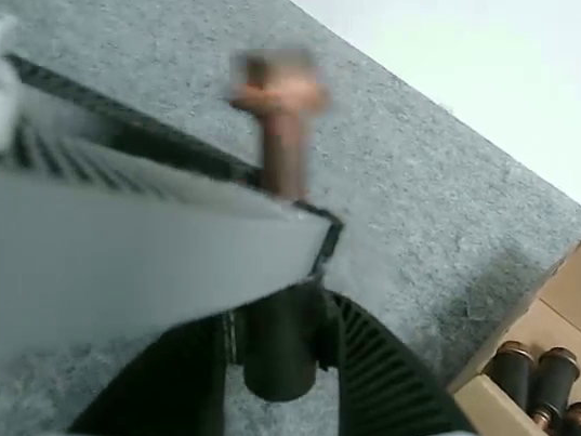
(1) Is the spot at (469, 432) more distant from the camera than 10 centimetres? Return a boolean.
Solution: false
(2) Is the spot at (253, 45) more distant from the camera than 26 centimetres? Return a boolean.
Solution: true
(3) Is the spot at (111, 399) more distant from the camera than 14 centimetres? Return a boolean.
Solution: false
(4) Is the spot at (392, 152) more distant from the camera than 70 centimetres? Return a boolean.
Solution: false
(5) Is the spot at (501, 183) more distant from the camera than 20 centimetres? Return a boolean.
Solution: true
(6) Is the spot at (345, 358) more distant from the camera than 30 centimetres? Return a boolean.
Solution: false
